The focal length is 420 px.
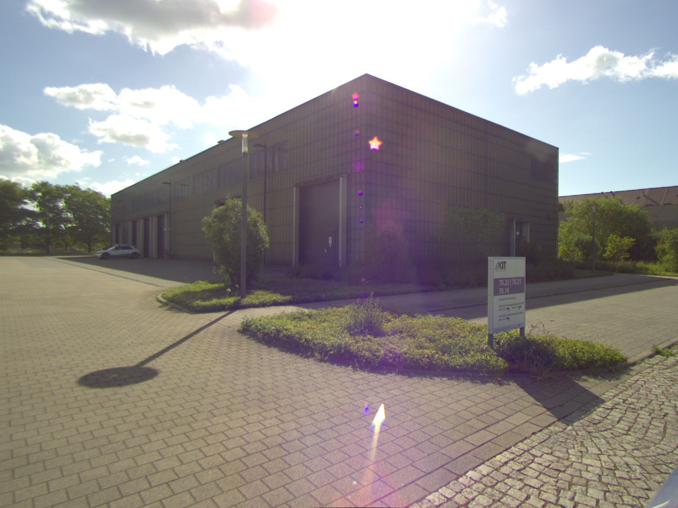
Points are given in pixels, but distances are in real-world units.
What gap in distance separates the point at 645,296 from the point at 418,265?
865 centimetres

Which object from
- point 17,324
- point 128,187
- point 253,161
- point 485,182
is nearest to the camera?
point 17,324

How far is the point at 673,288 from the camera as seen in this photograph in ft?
52.5

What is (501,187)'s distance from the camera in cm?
3014

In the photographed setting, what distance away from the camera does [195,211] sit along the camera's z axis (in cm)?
4180

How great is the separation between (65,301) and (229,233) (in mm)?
4451

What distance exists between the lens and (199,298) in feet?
34.0

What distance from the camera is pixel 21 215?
73491mm

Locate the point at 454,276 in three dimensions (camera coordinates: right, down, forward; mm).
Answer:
(4489, 849, 16052)

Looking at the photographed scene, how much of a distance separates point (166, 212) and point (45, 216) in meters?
41.2

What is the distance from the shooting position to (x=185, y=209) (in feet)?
144

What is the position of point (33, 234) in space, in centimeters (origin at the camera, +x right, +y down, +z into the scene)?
(-5227, -324, 7486)

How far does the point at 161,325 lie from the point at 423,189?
19.7 meters

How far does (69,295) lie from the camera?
1208 centimetres

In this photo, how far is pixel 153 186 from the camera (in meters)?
53.4

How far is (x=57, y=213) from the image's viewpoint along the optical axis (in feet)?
247

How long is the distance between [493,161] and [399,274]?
1774 centimetres

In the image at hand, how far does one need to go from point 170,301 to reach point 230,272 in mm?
3244

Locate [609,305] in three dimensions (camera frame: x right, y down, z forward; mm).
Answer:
(7301, 1348, 11027)

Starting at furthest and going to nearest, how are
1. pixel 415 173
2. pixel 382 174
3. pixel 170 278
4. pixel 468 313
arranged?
1. pixel 415 173
2. pixel 382 174
3. pixel 170 278
4. pixel 468 313

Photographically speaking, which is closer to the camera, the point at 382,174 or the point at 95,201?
the point at 382,174

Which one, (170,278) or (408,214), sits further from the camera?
(408,214)

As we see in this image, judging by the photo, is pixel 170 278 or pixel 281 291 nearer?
pixel 281 291
